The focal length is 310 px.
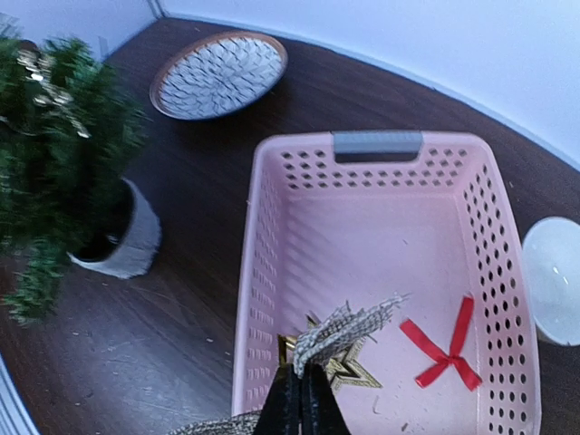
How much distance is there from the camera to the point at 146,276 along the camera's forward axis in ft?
1.011

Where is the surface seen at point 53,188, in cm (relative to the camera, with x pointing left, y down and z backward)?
(15.7, -1.8, -15.8)

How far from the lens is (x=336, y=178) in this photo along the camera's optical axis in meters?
0.296

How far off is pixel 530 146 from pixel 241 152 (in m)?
0.388

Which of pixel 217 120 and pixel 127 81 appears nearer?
pixel 217 120

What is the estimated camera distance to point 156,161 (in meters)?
0.381

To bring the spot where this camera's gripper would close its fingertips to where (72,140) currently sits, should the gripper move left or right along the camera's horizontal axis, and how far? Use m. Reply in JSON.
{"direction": "left", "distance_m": 0.144}

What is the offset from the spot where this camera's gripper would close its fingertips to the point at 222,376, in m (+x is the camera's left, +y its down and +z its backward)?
(0.068, 0.095, -0.162)

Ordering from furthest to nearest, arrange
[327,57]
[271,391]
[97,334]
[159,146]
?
[327,57], [159,146], [97,334], [271,391]

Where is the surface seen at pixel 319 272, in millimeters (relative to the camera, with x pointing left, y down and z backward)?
(-24, 54, -289)

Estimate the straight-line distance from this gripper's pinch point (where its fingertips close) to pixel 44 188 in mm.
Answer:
187

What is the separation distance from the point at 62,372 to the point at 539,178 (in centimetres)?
63.8

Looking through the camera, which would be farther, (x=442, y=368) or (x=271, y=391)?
(x=442, y=368)

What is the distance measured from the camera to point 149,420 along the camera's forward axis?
236 millimetres

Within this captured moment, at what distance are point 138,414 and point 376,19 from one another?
0.587 metres

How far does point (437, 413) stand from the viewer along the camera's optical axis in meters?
0.213

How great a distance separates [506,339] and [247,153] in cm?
33.4

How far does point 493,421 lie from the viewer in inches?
7.15

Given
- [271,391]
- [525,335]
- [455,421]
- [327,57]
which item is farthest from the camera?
[327,57]

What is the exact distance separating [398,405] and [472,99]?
41.4 centimetres

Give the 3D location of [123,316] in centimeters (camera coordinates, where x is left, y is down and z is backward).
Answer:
(18.7, 11.1, -28.9)

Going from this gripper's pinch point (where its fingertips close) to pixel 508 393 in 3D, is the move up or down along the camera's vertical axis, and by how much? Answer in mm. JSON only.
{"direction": "down", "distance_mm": 86}

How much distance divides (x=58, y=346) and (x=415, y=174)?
0.456 meters

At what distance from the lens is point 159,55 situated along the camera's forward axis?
20.31 inches

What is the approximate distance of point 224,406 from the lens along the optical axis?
24.0cm

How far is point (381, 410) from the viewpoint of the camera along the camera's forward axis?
0.223 meters

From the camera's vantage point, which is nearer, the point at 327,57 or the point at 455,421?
the point at 455,421
